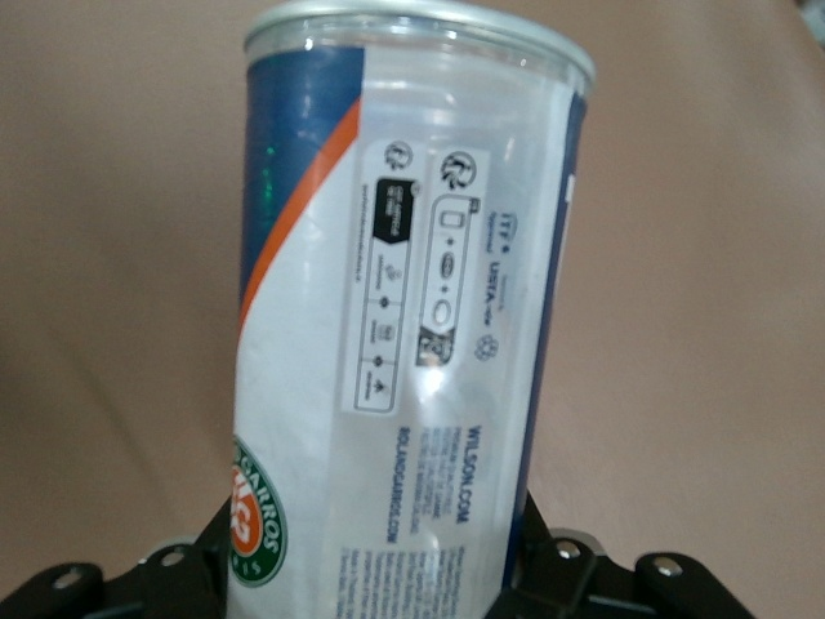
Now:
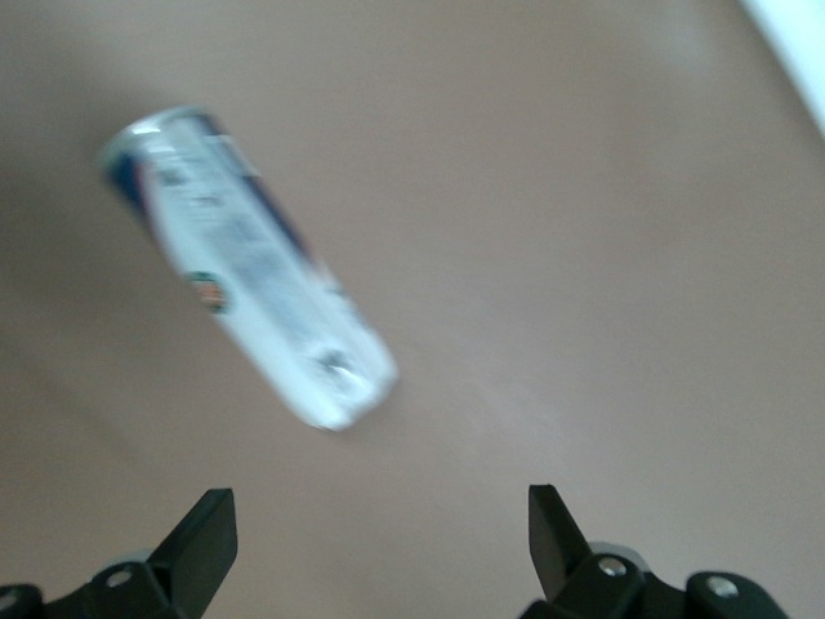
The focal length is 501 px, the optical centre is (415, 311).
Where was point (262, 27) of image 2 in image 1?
hidden
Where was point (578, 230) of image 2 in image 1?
[633, 387]
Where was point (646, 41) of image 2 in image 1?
[766, 161]
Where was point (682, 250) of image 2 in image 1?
[785, 445]
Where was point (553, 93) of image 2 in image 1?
[627, 206]
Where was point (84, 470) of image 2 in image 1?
out of view
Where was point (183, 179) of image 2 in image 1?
moved
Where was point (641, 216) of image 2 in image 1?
[728, 385]
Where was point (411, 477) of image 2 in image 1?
out of view
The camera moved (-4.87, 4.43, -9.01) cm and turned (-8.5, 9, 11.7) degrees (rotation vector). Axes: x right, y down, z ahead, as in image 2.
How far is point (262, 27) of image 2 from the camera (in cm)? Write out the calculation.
Same point in image 1: hidden, so can't triangulate
Estimated depth ~ 34.8 cm
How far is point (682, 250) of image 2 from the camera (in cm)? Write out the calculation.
Same point in image 1: (785, 445)
Lens distortion: small
Corrected for the turn = (785, 445) rotated by (8.5, -9, -11.7) degrees = (680, 298)
Disparity in y = 298 - 250 = 48 px
Pixels from centre = 298 - 311 = -13 px
Depth = (focal length * move down - pixels from centre * move ahead) / disparity = (501 * 4.43 - (-13) * (-9.01)) / 48 = (2219.43 - 117.13) / 48 = 2102.3 / 48 = 43.8 cm
